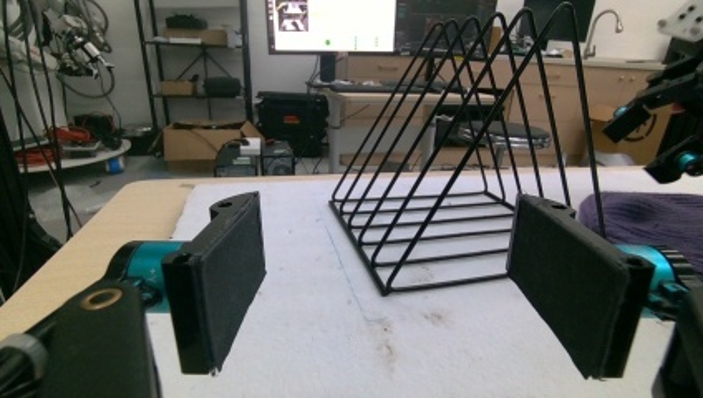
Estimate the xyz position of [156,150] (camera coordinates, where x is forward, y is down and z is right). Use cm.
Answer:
(277.9, -37.7, -151.4)

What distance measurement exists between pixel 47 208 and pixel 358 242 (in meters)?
2.213

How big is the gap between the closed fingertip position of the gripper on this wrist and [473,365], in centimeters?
12.1

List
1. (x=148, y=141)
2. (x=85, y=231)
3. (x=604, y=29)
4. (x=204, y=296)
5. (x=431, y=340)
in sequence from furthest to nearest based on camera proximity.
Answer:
1. (x=604, y=29)
2. (x=148, y=141)
3. (x=85, y=231)
4. (x=431, y=340)
5. (x=204, y=296)

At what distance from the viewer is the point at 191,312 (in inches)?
2.69

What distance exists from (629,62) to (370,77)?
89.51 inches

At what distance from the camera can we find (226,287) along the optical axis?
78mm

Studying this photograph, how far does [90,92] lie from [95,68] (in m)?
0.579

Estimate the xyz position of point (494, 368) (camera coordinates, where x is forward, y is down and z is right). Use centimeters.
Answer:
(18.6, 8.9, 7.4)

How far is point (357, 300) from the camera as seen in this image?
232 mm

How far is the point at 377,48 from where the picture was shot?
69.44 inches

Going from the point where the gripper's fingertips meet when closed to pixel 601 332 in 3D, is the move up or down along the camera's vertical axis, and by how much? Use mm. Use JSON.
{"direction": "down", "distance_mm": 19}

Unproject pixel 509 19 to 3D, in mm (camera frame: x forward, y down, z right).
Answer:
(2979, -1497, 1316)

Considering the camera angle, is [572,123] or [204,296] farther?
[572,123]

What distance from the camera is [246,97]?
113.83 inches

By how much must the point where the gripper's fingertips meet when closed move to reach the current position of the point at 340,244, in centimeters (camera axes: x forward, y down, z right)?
(18.6, 3.1, -1.9)

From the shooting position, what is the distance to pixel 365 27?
170.4 centimetres

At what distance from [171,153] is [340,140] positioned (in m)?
1.196

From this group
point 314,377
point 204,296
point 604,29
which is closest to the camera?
point 204,296

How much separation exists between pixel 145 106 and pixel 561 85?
10.990 feet

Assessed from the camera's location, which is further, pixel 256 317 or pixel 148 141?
pixel 148 141

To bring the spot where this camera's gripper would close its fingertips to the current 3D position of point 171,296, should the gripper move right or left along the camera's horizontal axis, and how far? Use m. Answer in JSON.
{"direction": "left", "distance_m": 0.044}

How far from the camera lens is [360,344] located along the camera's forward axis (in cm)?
19.8

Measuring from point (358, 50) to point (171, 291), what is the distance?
1.823 meters

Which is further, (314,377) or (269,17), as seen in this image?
(269,17)

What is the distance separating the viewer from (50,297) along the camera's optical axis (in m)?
0.248

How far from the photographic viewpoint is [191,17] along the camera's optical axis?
9.014 ft
